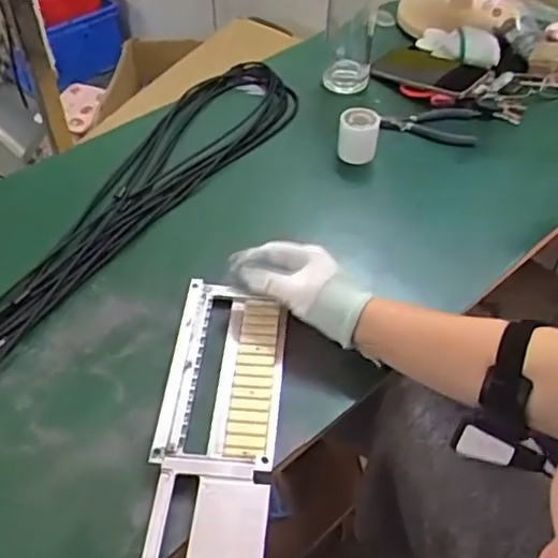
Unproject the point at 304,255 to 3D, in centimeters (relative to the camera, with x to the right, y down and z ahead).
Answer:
(2.3, -2.1, 60.9)

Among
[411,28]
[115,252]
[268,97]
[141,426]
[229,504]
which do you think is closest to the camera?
[229,504]

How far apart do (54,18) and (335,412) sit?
201.5 centimetres

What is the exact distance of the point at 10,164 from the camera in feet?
5.363

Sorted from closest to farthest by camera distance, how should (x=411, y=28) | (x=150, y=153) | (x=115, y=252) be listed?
(x=115, y=252)
(x=150, y=153)
(x=411, y=28)

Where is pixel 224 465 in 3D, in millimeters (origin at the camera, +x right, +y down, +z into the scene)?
(-43, 149, 524)

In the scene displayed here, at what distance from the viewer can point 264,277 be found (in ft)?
1.996

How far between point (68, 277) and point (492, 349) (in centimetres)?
41.8

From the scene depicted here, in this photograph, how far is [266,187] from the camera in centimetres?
81.0

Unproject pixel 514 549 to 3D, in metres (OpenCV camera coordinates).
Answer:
(0.194, 0.223, 0.540)

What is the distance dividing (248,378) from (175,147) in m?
0.347

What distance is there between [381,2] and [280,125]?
0.406 metres

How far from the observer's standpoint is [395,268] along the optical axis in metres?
0.834

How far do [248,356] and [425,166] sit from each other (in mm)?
376

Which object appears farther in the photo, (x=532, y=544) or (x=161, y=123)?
(x=161, y=123)

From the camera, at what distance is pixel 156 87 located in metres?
1.776

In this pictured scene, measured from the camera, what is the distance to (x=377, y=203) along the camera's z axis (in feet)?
2.693

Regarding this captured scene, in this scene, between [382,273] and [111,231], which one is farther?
[382,273]

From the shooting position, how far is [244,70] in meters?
0.931

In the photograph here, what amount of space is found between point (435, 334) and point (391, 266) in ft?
0.914

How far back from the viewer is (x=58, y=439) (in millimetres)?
549

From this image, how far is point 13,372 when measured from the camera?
0.597 metres

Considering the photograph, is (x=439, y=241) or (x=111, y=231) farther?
(x=439, y=241)
